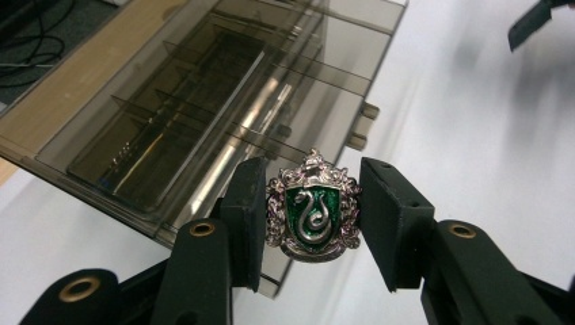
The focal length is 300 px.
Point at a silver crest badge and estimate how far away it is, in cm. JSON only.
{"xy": [312, 191], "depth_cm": 8.9}
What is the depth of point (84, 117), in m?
0.231
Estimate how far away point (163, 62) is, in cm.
28.3
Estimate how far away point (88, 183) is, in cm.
15.4
